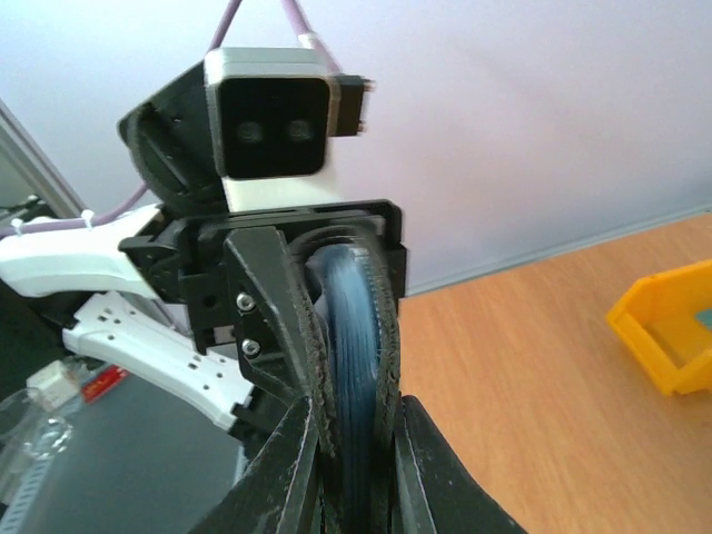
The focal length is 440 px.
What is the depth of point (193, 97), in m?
0.22
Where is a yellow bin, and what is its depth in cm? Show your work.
Location: (661, 317)
Endpoints: (659, 274), (659, 388)
Size in pixels = 388 - 274 = 114 px
Physical size ≈ 13.3 cm
Depth = focal length × physical size / size in pixels = 440 × 13.3 / 114 = 51.3 cm
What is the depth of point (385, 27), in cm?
55.6
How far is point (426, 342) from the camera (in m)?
0.65
